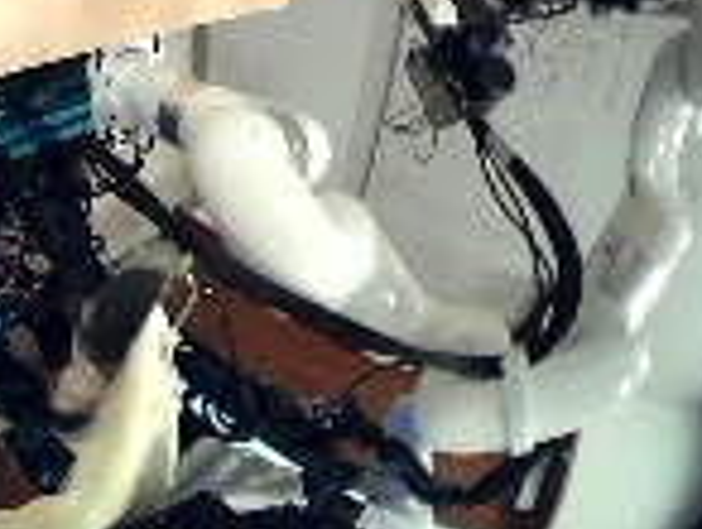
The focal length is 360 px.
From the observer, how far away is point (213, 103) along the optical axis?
0.343 metres

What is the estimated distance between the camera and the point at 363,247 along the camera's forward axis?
0.317 m

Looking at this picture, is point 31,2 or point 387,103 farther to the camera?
point 387,103

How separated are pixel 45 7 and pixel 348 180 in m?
1.203

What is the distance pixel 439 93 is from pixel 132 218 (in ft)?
5.225

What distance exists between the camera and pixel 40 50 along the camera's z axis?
23.7 cm

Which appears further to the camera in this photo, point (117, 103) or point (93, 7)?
point (117, 103)

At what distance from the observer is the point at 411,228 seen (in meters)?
1.412

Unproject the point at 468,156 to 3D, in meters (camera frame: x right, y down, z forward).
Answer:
(0.380, -0.304, 1.162)

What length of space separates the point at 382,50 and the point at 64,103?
951 millimetres

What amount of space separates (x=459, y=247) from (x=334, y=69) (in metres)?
0.761

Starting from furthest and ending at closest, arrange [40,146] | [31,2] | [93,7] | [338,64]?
[338,64]
[40,146]
[93,7]
[31,2]

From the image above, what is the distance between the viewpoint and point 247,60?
3.889ft

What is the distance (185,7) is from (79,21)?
0.591 ft

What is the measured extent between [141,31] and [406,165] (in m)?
1.023

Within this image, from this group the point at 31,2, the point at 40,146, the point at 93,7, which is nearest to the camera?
the point at 31,2

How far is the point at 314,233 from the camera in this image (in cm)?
29.9

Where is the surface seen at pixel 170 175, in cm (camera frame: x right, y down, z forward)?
(-83.3, -37.7, 156.2)

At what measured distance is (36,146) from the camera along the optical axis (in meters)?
0.340

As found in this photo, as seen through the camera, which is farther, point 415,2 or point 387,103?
point 387,103

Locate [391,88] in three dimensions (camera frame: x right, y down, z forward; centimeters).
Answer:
(15.4, -52.3, 109.5)

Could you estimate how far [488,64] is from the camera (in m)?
0.245

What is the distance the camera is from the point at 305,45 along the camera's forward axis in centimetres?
108.0
